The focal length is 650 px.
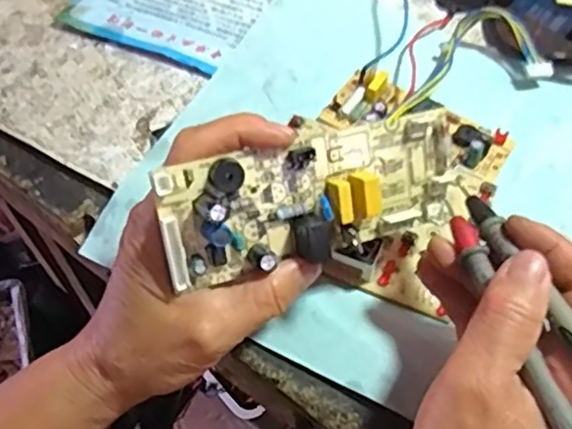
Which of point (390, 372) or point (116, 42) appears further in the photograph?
point (116, 42)

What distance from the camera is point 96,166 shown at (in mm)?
391

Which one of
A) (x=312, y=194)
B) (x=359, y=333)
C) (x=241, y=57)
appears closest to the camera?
(x=312, y=194)

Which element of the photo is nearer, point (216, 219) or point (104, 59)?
point (216, 219)

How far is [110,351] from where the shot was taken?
11.28 inches

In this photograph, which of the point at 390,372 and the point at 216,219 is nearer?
the point at 216,219

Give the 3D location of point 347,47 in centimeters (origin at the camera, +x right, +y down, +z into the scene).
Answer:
(4.2, -11.2, 43.6)

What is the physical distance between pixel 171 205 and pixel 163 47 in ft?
0.688

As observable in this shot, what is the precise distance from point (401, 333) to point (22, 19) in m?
0.348

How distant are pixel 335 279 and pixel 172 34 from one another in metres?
0.219

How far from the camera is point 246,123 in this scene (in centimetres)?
26.8

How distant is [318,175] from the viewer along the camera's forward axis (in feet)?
0.948

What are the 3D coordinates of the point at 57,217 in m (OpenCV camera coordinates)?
(-0.132, 0.002, 0.378)

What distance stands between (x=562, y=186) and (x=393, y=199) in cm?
12.5

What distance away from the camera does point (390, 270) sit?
33.8 cm

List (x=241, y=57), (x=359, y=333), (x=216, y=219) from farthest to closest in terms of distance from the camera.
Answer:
1. (x=241, y=57)
2. (x=359, y=333)
3. (x=216, y=219)

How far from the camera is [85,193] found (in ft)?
1.254

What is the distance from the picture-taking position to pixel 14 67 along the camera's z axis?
0.439 meters

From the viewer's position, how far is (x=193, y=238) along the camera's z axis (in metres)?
0.274

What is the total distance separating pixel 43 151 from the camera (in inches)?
15.67

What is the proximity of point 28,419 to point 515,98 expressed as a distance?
0.333 meters

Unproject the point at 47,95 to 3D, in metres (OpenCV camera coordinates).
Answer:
(-0.154, -0.077, 0.425)

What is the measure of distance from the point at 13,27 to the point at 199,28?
0.131 metres
